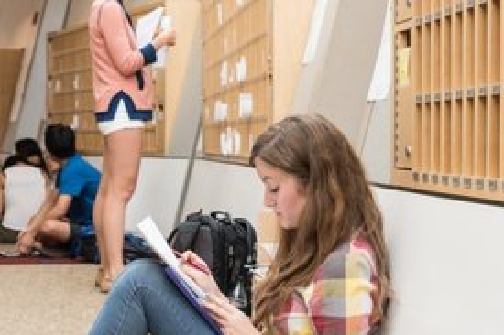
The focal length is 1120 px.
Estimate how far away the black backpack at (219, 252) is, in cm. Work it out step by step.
Edges: (167, 237), (249, 311)
Actual span ≈ 31.2 cm
Span in pixels = √((249 - 167)² + (311 - 237)²) = 110 px
Depth = focal length · actual span / span in pixels = 1120 · 31.2 / 110 = 317.7 cm
